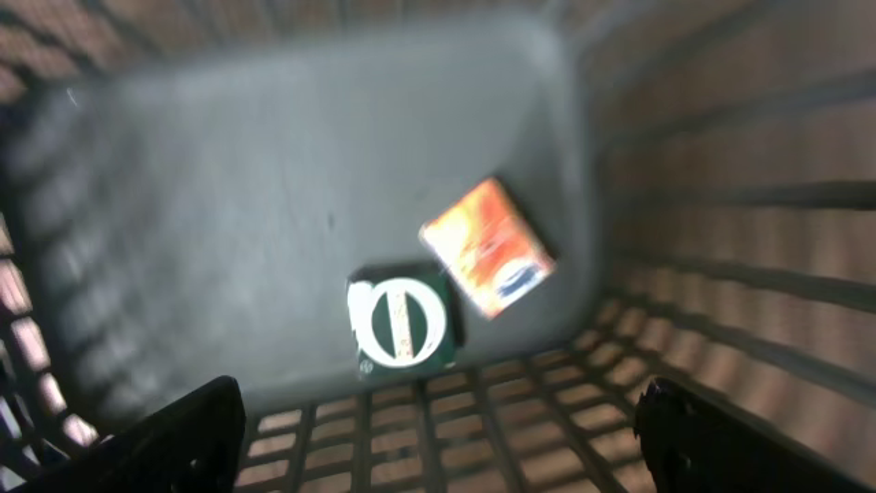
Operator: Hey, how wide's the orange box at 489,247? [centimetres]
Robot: about 6.2 centimetres
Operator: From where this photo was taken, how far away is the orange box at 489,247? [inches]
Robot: about 11.7 inches
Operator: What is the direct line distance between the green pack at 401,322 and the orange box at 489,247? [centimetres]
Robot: about 7.6 centimetres
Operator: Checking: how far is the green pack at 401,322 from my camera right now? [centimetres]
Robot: about 28.9 centimetres
